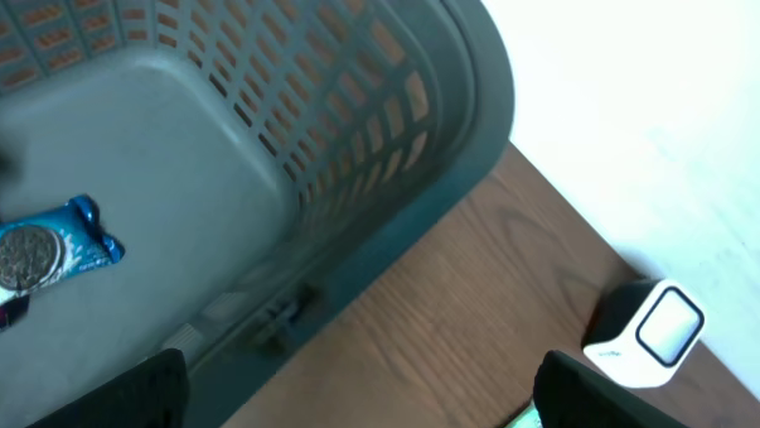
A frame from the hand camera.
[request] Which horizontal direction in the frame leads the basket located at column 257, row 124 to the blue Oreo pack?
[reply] left
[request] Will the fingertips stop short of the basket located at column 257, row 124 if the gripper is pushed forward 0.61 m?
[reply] no
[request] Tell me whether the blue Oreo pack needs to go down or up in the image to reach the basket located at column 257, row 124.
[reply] up
